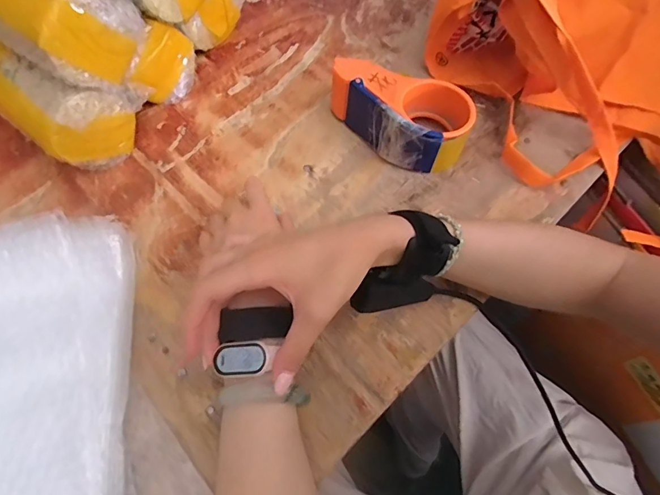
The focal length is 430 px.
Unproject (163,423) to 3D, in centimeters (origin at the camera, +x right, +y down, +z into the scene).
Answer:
(-13.9, 14.7, 35.4)

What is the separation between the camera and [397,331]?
14.98 inches

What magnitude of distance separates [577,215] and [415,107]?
0.251 metres

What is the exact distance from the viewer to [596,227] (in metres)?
0.510

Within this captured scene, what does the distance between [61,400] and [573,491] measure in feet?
1.639

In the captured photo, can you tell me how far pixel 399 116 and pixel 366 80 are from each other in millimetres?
60

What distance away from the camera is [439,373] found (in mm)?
645

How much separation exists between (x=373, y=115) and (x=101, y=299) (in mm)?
306

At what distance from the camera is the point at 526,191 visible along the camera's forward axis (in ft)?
1.457

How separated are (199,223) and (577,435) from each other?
51.8cm

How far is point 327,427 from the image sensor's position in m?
0.347

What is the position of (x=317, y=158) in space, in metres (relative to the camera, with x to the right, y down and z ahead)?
(-0.014, -0.099, 0.473)

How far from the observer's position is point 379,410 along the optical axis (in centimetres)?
35.1

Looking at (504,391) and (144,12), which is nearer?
(144,12)

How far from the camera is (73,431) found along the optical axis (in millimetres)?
299

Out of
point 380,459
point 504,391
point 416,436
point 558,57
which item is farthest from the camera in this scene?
point 380,459

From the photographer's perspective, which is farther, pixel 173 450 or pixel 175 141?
pixel 175 141

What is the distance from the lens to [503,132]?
18.98 inches

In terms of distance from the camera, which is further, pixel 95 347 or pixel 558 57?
pixel 558 57

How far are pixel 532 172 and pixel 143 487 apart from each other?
1.493 ft

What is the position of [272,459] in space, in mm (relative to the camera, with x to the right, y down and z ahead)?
(-39, 143, 287)

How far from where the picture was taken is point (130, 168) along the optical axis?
1.548 feet

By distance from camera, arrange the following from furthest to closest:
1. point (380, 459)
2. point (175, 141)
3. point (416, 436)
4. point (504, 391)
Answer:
point (380, 459) > point (416, 436) > point (504, 391) > point (175, 141)
